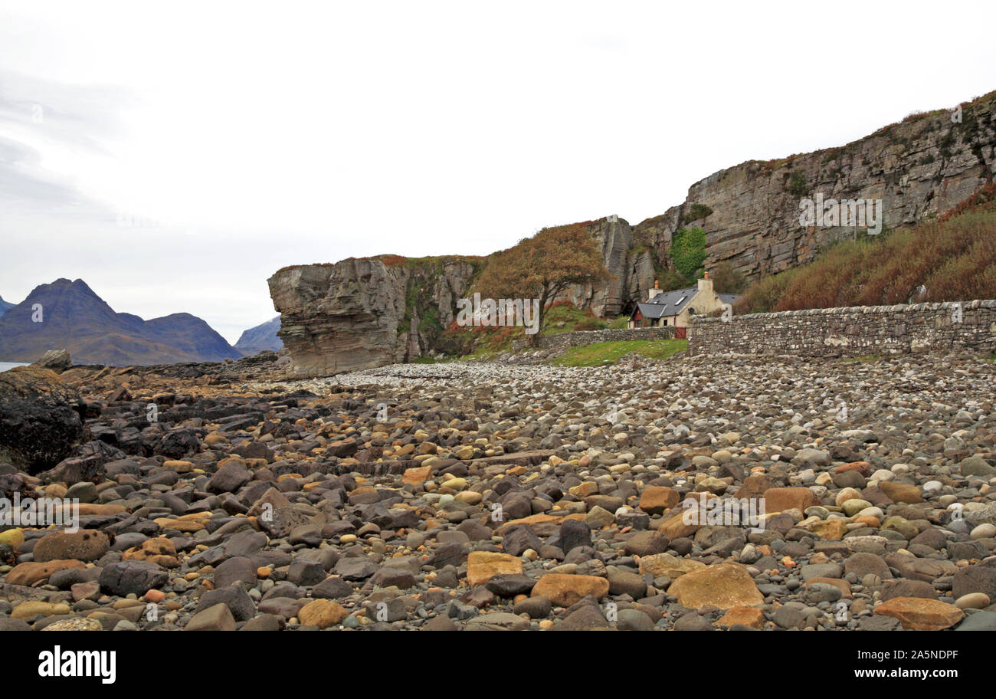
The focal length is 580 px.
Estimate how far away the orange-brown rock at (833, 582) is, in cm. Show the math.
Edges: (806, 581), (852, 592)
Real size ≈ 36.1 cm
Apparent size = √((852 − 806)² + (592 − 581)²) = 47 px
Distance from the camera = focal length × real size ÷ apparent size = 580 × 36.1 ÷ 47 = 445.5 cm
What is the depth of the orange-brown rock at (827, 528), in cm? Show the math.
Edges: (811, 528), (847, 528)
Real size ≈ 35.2 cm
Apparent size = 847 − 811 = 36 px
Distance from the camera = focal length × real size ÷ apparent size = 580 × 35.2 ÷ 36 = 567.1 cm
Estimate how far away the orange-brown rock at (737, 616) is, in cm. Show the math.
Edges: (717, 620), (764, 622)
Real size ≈ 33.4 cm
Apparent size = √((764 − 717)² + (622 − 620)²) = 47 px
Distance from the camera = focal length × real size ÷ apparent size = 580 × 33.4 ÷ 47 = 412.2 cm
